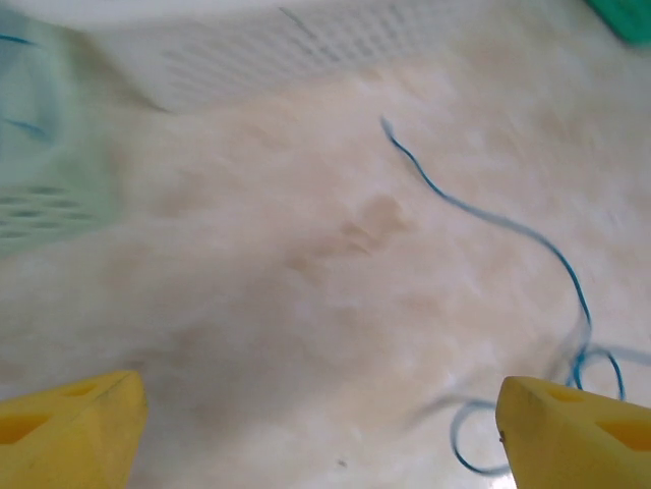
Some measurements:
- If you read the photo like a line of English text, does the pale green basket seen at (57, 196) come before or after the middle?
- Before.
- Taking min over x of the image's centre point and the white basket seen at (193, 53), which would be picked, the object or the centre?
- The object.
